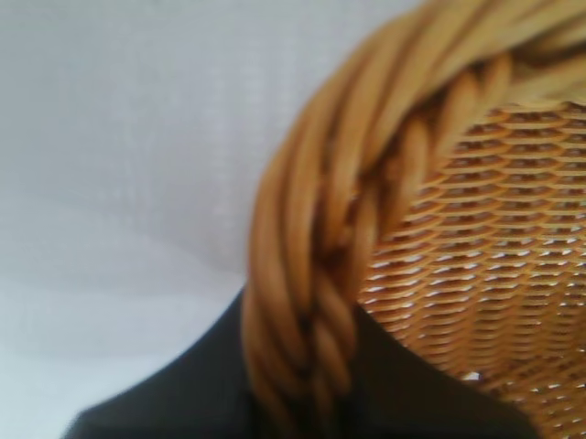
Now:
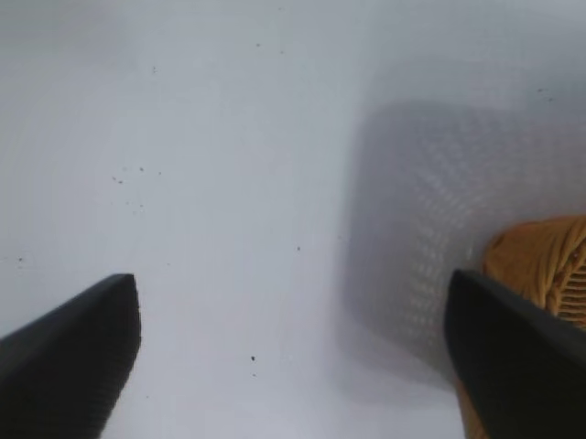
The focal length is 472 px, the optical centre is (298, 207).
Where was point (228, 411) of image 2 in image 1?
out of view
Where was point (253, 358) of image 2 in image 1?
out of view
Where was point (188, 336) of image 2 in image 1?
out of view
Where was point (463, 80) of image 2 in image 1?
out of view
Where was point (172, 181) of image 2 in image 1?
out of view
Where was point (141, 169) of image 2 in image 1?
out of view
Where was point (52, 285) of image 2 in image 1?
out of view
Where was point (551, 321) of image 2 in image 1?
on the gripper
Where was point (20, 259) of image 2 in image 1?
out of view
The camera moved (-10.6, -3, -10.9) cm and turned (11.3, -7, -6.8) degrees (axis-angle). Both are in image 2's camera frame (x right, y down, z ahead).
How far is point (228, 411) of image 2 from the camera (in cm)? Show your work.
Match in image 1: out of view, so can't triangulate
Depth by eye ≈ 30.2 cm
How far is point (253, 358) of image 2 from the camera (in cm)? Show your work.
Match in image 1: out of view, so can't triangulate
Depth by eye ≈ 29.8 cm
